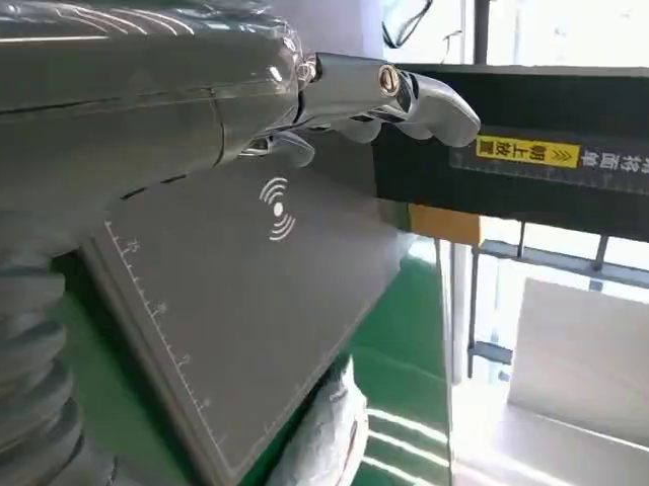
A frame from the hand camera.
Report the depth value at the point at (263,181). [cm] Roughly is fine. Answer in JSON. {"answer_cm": 37}
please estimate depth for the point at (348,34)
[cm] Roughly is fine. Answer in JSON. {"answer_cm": 45}
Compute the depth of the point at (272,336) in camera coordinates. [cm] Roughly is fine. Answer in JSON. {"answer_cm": 41}
